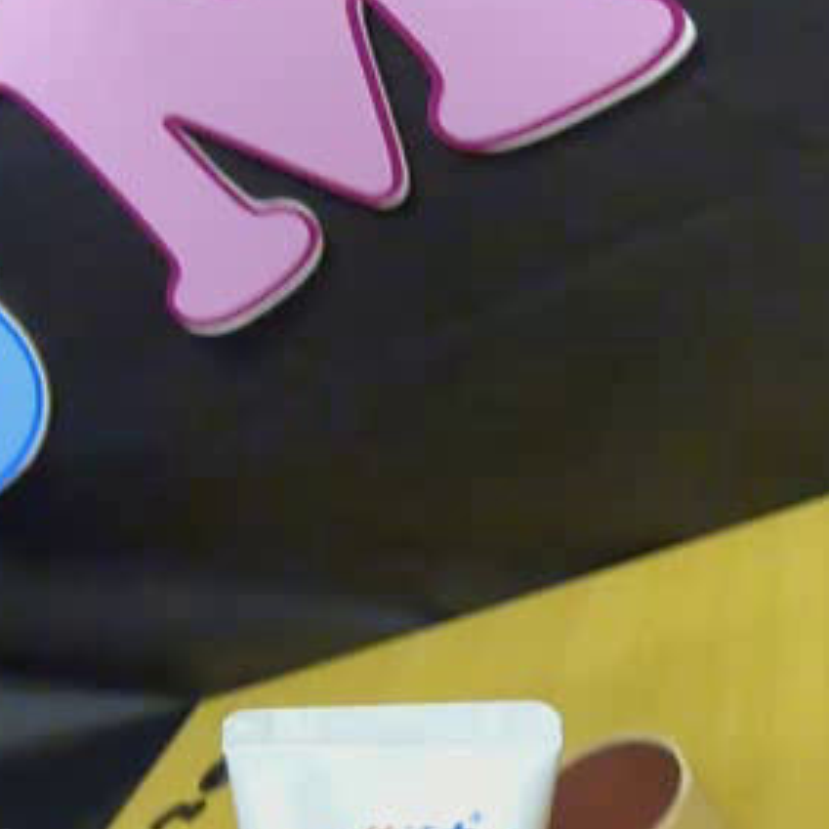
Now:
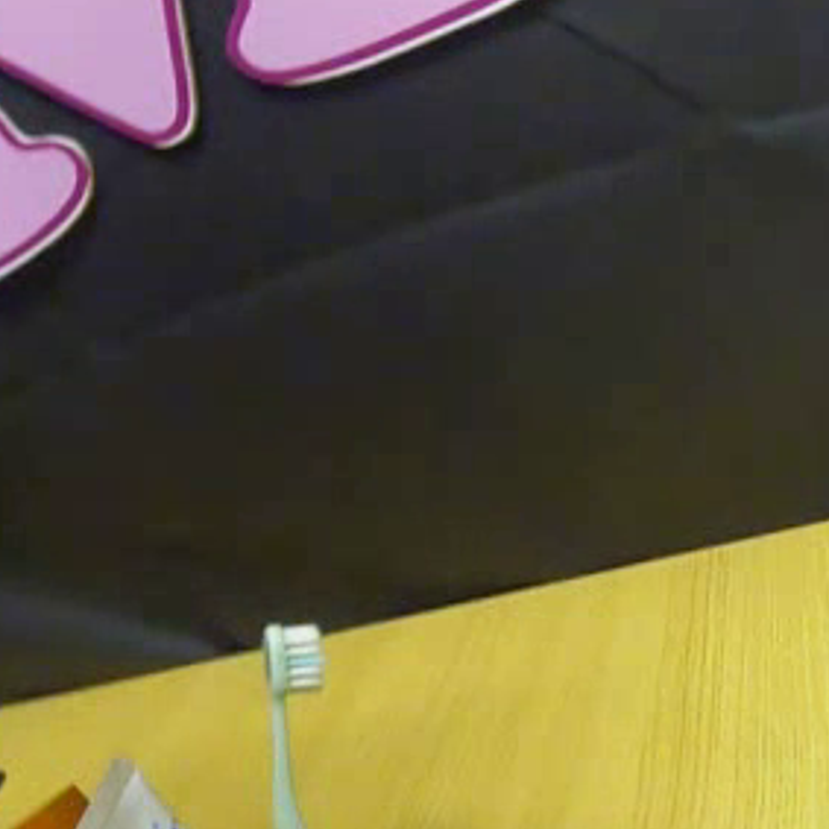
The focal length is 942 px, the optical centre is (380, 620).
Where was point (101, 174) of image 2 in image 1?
[328, 231]
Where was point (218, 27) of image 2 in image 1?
[419, 104]
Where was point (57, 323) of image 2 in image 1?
[292, 357]
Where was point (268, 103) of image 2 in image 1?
[467, 167]
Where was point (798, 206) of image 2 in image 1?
out of view
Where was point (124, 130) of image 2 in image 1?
[347, 194]
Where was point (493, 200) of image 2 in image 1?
[657, 233]
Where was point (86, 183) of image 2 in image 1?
[317, 239]
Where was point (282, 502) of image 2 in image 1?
[499, 487]
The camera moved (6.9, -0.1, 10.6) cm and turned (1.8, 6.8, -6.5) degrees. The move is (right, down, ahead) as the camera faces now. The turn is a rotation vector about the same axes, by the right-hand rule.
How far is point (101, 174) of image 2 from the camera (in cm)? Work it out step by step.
Same point in image 1: (328, 231)
Lens distortion: too large to triangulate
Depth by eye ≈ 38.4 cm
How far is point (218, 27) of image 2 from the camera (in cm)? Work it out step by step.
Same point in image 1: (419, 104)
Lens distortion: too large to triangulate
Depth by eye ≈ 32.4 cm
